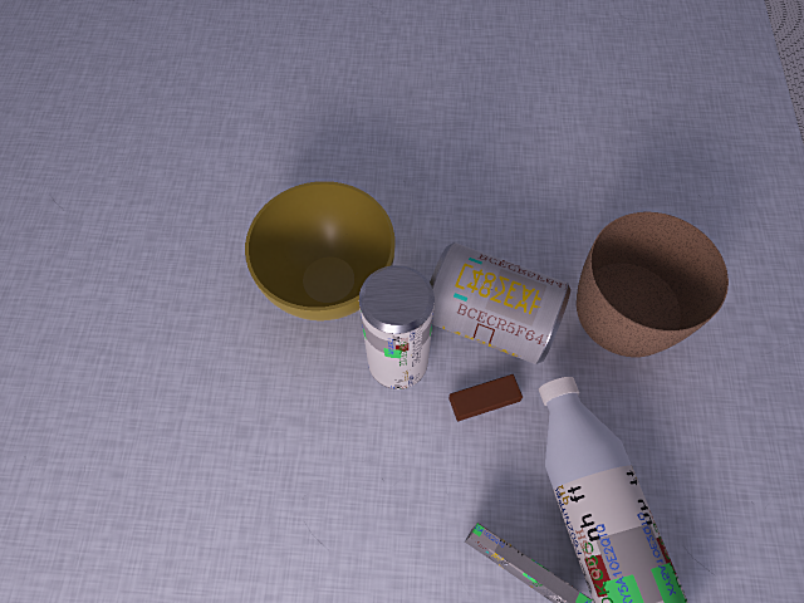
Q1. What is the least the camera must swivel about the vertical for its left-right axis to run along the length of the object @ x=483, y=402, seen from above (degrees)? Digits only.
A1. 18

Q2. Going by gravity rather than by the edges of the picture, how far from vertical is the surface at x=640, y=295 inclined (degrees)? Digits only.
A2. 90

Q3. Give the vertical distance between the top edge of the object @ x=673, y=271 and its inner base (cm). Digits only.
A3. 7.5

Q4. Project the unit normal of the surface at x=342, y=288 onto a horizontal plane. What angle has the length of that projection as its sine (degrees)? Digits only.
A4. 1

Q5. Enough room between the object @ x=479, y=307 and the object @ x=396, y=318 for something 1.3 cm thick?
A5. No.

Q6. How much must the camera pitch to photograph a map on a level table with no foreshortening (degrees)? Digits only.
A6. 26

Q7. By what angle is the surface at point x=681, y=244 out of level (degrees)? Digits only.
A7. 87

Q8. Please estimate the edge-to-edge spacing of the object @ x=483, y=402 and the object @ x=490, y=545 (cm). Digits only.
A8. 8.6

